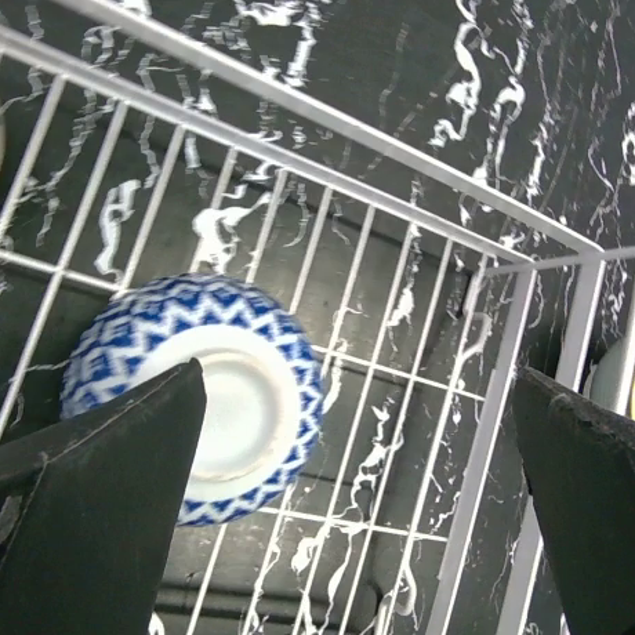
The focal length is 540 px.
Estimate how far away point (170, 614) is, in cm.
28.9
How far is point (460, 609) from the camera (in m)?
0.36
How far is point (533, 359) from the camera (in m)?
0.40
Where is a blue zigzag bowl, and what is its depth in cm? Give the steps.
Pixel: (211, 318)
Edges: (110, 304), (296, 477)
Size in the image = √((296 − 110)² + (477 − 304)²) = 254 px
True size ≈ 10.6 cm
Distance from the camera = focal length × true size ÷ size in the image = 540 × 10.6 ÷ 254 = 22.5 cm
